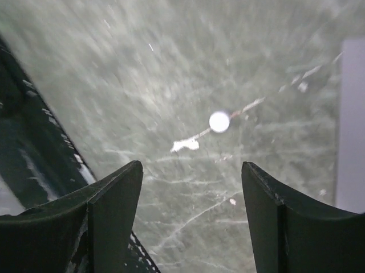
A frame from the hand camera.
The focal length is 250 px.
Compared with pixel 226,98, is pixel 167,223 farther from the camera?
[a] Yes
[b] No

a

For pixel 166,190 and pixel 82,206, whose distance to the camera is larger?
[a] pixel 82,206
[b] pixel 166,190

b

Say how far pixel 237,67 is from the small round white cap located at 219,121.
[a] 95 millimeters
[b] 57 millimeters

b

